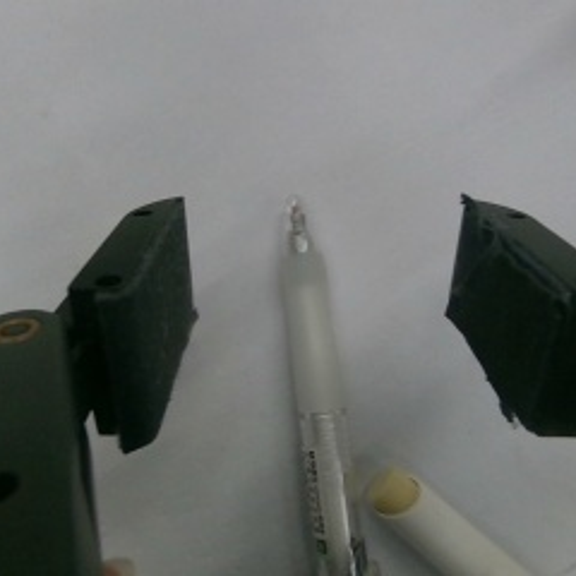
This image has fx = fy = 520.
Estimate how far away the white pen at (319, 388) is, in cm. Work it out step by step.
Real size ≈ 1.2 cm
Endpoints: (295, 393), (342, 385)
Size in the image = sqrt((342 - 295)^2 + (393 - 385)^2) = 48 px
Depth = focal length * real size / size in the image = 520 * 1.2 / 48 = 13.0 cm
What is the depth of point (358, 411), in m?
0.131
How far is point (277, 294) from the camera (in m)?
0.135
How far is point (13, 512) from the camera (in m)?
0.049
